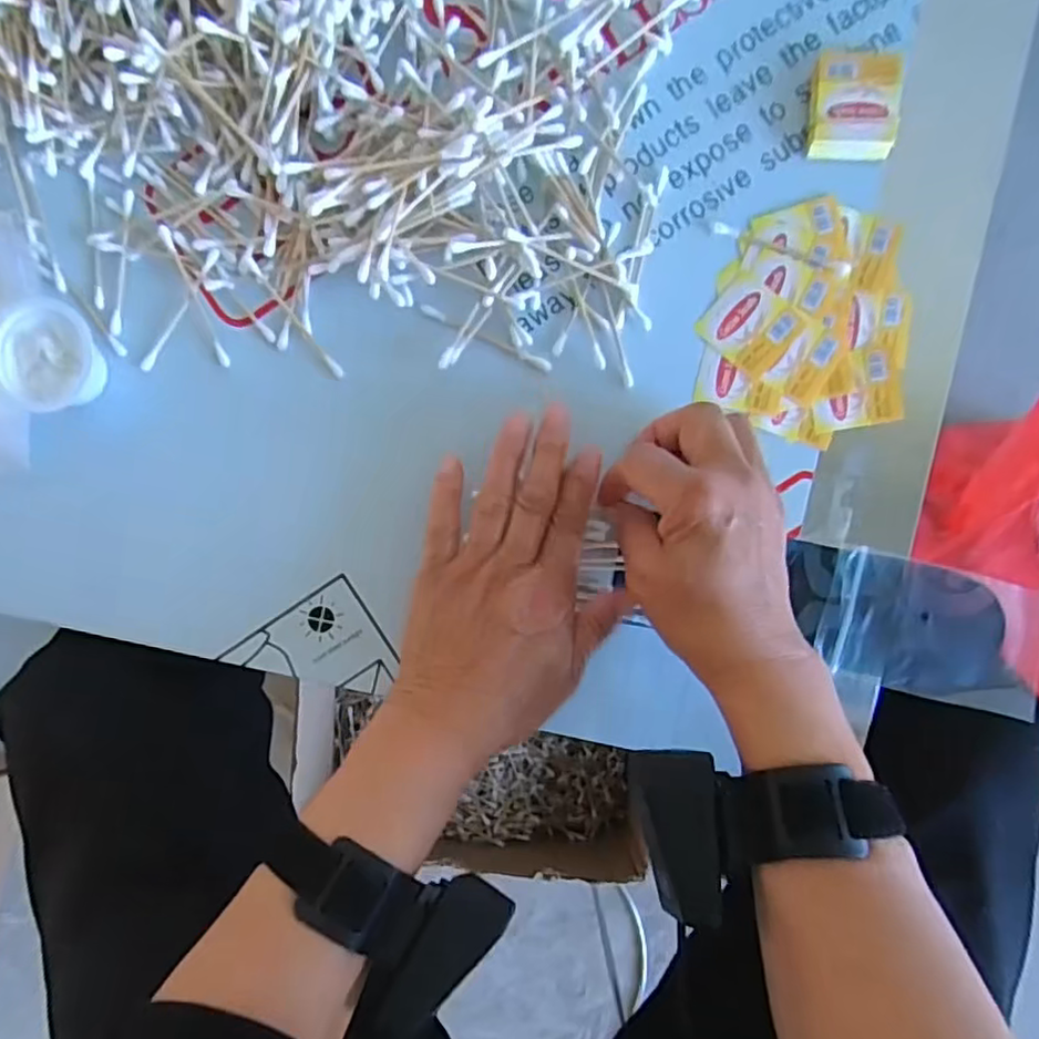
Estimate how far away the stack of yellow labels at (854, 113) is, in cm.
35.1
